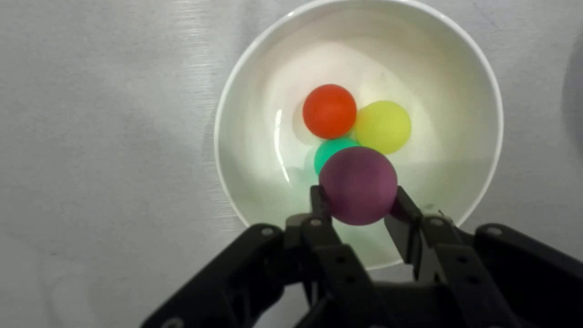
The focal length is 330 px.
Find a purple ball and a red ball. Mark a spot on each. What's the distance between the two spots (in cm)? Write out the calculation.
Purple ball: at (357, 173), depth ≈ 15.6 cm
Red ball: at (329, 112), depth ≈ 22.6 cm
Offset across the image ≈ 4.0 cm
Depth offset = 22.6 - 15.6 = 7.0 cm
Total distance = √(offset across the image² + depth offset²) = √(4.0² + 7.0²) = 8.1 cm
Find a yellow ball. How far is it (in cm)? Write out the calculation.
Location: (383, 121)
Edges: (357, 116), (410, 135)
Size in the image = √((410 - 357)² + (135 - 116)²) = 56 px
Real size ≈ 4.0 cm
Distance = focal length · real size / size in the image = 330 · 4.0 / 56 = 23.6 cm
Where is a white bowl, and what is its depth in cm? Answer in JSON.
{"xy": [383, 47], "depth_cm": 23.1}
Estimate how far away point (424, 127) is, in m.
0.26
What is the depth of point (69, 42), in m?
0.26
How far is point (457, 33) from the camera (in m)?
0.18
